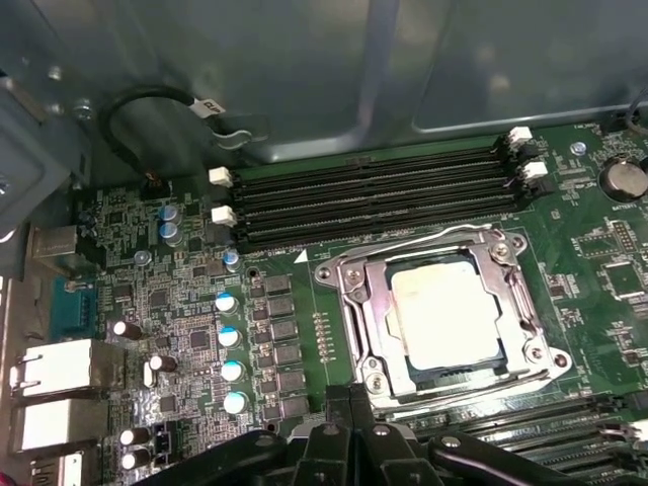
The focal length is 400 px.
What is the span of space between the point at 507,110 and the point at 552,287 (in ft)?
0.297

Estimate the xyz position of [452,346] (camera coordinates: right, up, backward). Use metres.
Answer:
(0.054, -0.041, -0.166)

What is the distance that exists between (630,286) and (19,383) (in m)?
0.255

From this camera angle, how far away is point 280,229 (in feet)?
0.628

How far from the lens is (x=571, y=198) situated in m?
0.202

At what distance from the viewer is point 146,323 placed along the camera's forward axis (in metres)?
0.175

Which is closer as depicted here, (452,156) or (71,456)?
(71,456)

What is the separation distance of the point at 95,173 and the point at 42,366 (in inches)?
3.52

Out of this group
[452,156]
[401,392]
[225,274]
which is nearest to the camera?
[401,392]

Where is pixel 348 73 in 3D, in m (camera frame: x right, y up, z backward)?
(0.011, 0.071, -0.163)

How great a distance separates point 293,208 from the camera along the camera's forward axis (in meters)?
0.196

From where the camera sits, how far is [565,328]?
0.584 feet

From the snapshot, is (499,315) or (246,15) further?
(499,315)

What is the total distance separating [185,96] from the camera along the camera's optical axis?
0.517 feet

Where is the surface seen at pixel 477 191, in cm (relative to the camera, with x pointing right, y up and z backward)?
(7.7, 2.7, -19.8)

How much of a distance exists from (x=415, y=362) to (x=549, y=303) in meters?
0.072

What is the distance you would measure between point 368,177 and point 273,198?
4.9cm

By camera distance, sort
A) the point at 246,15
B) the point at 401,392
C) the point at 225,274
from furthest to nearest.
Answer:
the point at 225,274
the point at 401,392
the point at 246,15

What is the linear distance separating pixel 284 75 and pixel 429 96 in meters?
0.068

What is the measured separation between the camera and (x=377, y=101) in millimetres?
181

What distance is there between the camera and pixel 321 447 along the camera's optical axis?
0.325 feet

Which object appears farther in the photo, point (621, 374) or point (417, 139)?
point (417, 139)

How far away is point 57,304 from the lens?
0.166m
